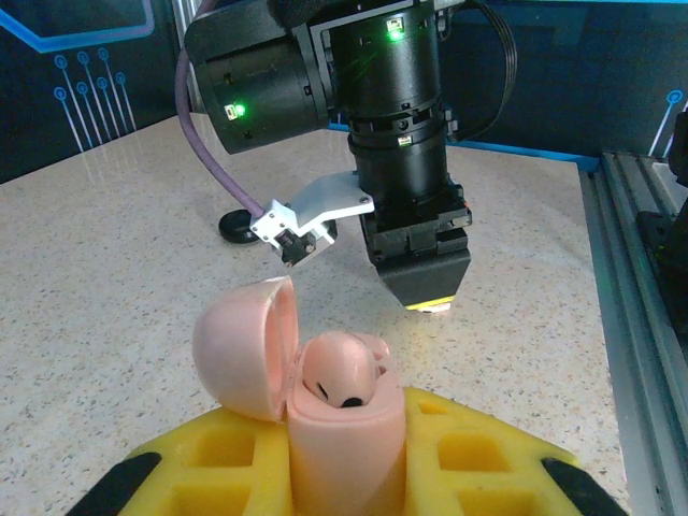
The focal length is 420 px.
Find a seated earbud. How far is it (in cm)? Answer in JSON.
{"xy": [340, 370], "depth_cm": 6.7}
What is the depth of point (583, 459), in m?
0.236
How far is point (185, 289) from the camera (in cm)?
36.2
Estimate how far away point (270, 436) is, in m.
0.066
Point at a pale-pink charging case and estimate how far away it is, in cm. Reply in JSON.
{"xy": [347, 454], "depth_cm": 6.2}
